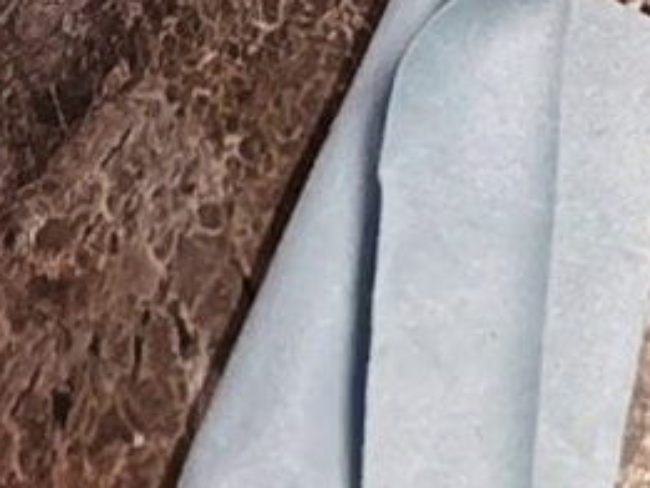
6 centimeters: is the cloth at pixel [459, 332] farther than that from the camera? Yes.
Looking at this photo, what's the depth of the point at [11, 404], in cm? Approx. 11.5 centimeters.
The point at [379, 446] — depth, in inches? Approx. 4.3 inches.
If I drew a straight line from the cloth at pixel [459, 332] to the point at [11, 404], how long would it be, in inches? Approx. 2.5 inches.
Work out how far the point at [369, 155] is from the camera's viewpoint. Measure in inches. Approx. 5.0 inches.
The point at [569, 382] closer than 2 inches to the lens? No.
